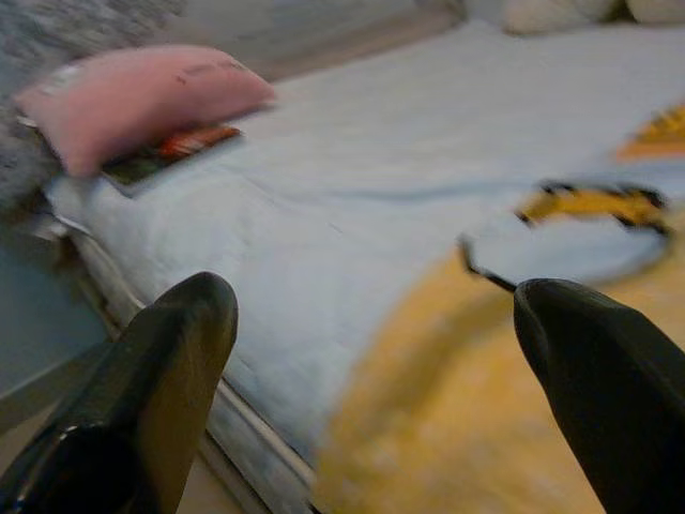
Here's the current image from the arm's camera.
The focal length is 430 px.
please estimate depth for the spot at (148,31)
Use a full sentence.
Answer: From the lens, the spot at (148,31) is about 89 cm away.
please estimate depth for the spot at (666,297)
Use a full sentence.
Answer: From the lens, the spot at (666,297) is about 22 cm away.
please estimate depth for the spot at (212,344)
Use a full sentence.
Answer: From the lens, the spot at (212,344) is about 9 cm away.
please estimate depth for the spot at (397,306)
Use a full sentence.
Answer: From the lens, the spot at (397,306) is about 29 cm away.
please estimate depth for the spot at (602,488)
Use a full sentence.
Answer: From the lens, the spot at (602,488) is about 7 cm away.
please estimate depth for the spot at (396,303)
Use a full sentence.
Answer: From the lens, the spot at (396,303) is about 30 cm away.
